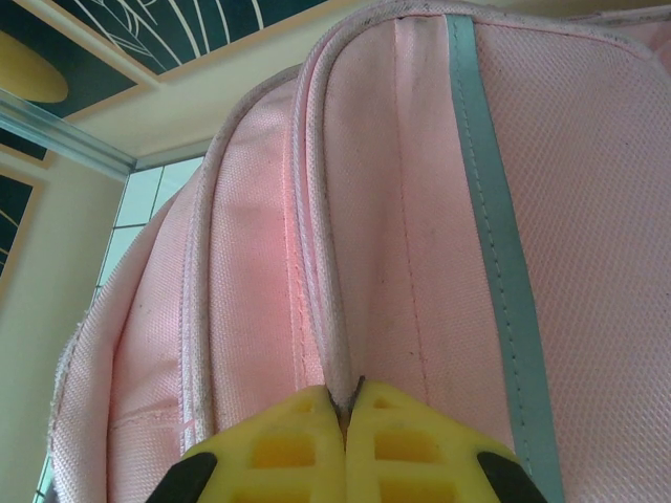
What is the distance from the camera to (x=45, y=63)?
0.51 meters

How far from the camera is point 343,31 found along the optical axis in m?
0.12

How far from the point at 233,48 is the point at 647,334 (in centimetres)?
44.3

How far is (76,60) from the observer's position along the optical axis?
19.43 inches

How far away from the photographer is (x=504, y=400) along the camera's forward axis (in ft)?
0.34

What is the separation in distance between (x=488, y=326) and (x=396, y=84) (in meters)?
0.08

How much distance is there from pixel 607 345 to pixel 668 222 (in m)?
0.04

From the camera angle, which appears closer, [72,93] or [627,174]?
[627,174]

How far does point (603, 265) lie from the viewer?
0.11m

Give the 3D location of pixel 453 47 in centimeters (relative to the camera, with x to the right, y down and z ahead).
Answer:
(3.7, -6.6, 13.0)

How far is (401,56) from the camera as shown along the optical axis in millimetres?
132

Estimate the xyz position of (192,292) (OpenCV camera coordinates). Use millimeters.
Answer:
(-40, 10, 117)

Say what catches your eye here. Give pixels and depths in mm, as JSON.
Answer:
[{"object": "pale grey reflective strip", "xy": [493, 210], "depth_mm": 116}]

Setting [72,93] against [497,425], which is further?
[72,93]

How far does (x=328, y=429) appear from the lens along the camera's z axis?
7.0cm

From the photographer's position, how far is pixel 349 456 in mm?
62

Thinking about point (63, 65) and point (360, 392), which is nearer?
point (360, 392)

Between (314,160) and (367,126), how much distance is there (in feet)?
0.09
